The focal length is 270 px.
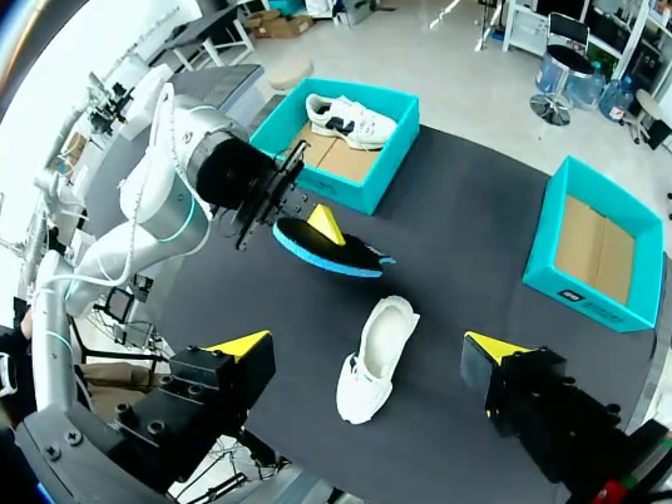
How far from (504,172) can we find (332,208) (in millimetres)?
469

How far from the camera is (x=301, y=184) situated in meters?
0.700

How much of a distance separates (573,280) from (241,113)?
1453 millimetres

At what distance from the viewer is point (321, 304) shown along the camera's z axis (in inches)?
23.95

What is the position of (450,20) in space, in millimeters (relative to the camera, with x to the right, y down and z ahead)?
(1214, -2677, 1933)

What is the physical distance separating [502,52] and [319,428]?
10.090 feet

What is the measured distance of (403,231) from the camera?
0.602 meters

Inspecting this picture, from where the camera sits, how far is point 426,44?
1.863m

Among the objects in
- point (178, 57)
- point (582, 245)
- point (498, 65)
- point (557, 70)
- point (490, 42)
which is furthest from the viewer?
point (178, 57)

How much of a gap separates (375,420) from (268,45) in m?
3.811

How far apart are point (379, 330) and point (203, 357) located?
0.458 meters

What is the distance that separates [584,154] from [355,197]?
76.66 inches

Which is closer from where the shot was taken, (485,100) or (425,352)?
(425,352)

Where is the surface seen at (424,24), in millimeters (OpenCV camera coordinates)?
(886, -2542, 1993)

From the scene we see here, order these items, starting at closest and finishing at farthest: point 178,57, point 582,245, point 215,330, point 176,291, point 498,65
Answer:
point 582,245
point 215,330
point 176,291
point 498,65
point 178,57

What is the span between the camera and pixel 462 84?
1.617 m

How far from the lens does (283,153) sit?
0.772 meters

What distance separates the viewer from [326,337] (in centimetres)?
58.2

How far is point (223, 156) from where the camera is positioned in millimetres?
210

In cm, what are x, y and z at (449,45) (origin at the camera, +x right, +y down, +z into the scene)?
(102.9, -200.7, 179.4)

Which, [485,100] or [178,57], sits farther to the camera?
[178,57]

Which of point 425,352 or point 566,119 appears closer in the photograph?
point 425,352

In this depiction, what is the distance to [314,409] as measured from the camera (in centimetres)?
54.0
